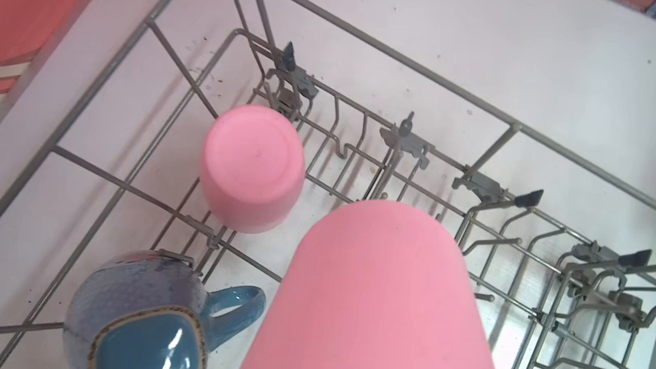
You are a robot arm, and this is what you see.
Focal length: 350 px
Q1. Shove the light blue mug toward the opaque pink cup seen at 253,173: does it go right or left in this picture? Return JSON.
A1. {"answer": "right"}

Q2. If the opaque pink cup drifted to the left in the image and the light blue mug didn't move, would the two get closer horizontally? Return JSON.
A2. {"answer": "yes"}

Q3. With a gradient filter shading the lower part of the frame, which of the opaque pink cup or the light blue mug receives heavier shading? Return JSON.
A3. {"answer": "the light blue mug"}

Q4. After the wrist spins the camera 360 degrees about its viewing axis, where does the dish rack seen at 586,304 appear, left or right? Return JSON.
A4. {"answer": "right"}

